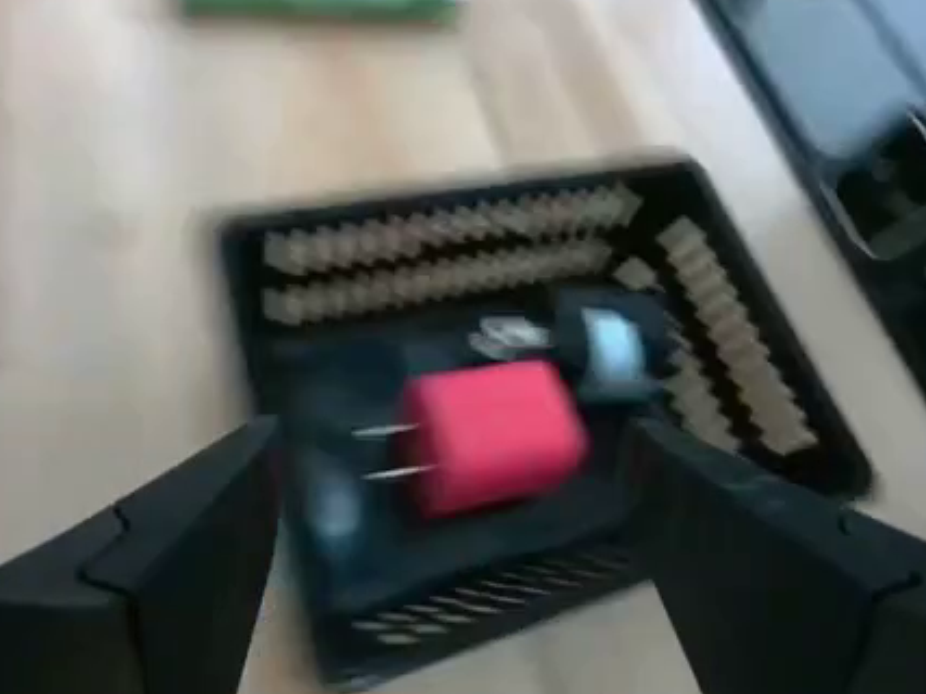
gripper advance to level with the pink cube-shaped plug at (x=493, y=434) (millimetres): 70
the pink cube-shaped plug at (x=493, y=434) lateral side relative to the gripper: right
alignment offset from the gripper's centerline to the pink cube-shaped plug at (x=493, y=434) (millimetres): 17 to the right; 36 down
